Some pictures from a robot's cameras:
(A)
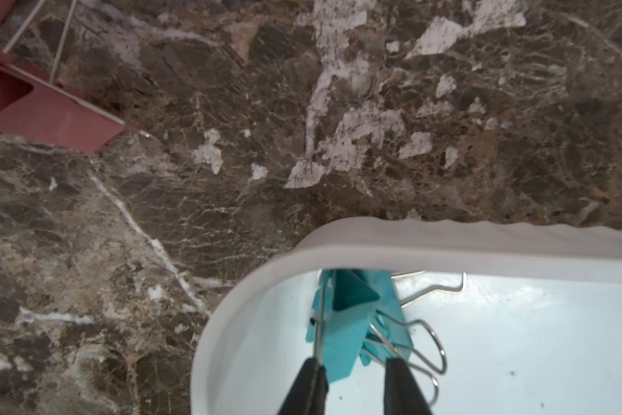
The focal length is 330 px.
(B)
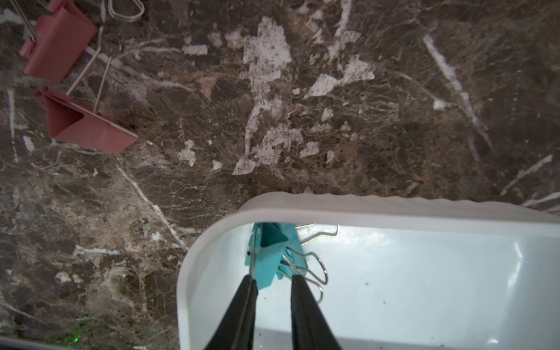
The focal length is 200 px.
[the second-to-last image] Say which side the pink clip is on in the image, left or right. left
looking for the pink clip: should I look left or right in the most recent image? left
